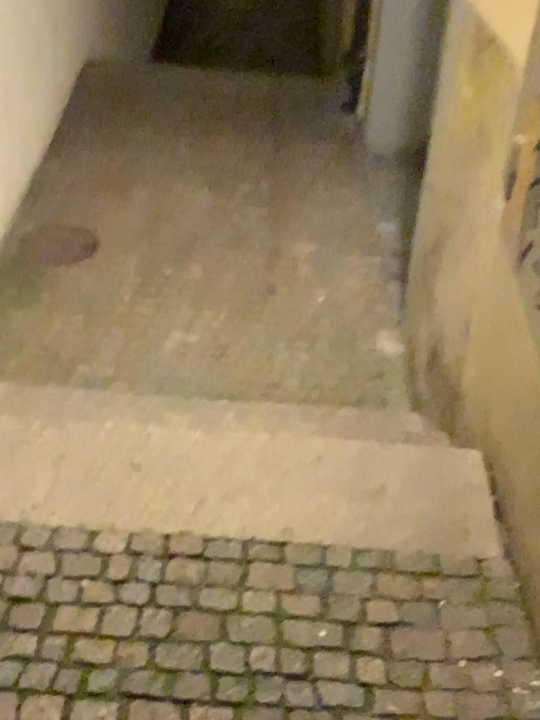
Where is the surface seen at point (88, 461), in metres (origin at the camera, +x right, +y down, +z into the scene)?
(-0.36, 0.20, 2.15)

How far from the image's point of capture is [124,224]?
422 cm

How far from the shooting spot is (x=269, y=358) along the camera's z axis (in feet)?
11.3

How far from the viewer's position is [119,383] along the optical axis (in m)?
3.24

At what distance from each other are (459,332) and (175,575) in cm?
112

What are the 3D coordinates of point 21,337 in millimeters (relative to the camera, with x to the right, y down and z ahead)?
(-781, -70, 3457)

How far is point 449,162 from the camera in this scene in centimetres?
293

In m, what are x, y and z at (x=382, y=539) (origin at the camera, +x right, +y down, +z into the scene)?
(0.20, 0.32, 1.98)

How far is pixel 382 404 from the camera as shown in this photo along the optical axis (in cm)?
324

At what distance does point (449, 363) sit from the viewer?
277 centimetres

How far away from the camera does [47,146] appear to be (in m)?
4.73

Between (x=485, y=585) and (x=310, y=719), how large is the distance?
0.44 m

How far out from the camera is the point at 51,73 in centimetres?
475

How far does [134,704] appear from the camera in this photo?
1.61 meters
